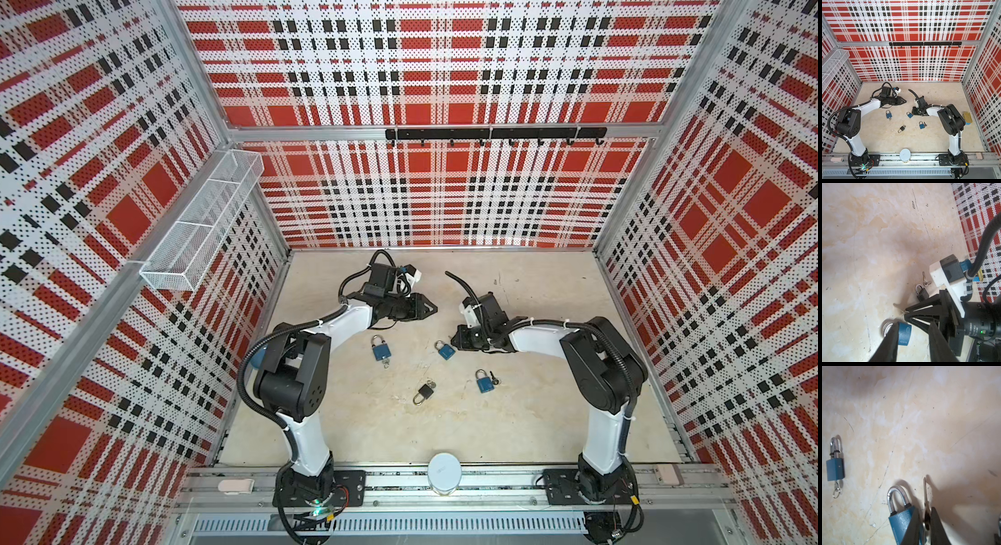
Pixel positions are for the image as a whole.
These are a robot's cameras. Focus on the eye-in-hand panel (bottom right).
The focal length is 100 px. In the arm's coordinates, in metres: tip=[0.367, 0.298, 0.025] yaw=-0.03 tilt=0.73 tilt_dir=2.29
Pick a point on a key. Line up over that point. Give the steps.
Key: pixel (924, 490)
Spot straight below the gripper: (922, 515)
Gap right in the picture ≈ -0.005 m
Gap up in the picture ≈ 0.017 m
Picture right, in the arm's axes = (cos(yaw), sin(yaw)) = (cos(-0.03), sin(-0.03)) = (1.000, -0.030)
Picture up, in the arm's axes = (-sin(yaw), cos(yaw)) = (0.030, 1.000)
Move = gap right × picture right + gap up × picture up = -0.005 × (1.000, -0.030) + 0.017 × (0.030, 1.000) = (-0.004, 0.017) m
New position = tip + move = (0.367, 0.298) + (-0.004, 0.017) = (0.363, 0.315) m
Distance to move = √((-0.004)² + 0.017²) = 0.017 m
Lined up before moving (within 0.02 m)? 0.017 < 0.02, so yes
